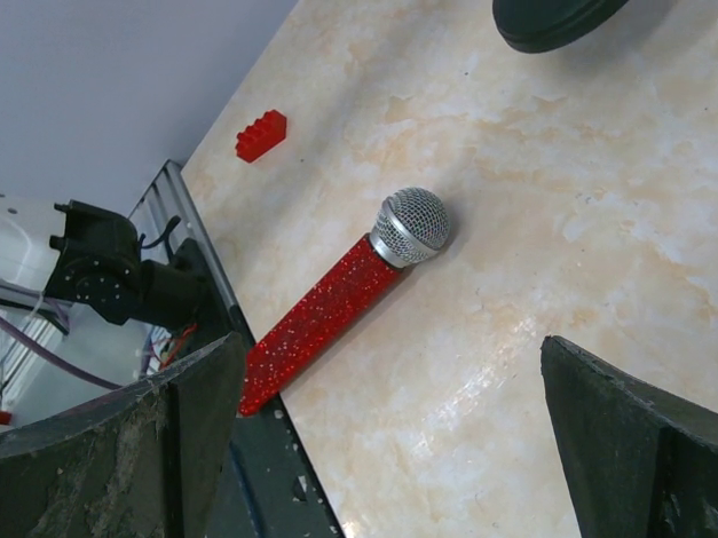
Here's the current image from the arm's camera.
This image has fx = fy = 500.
does the glittery red microphone seen at (407,237) fall within 8 cm of gripper tips
=> no
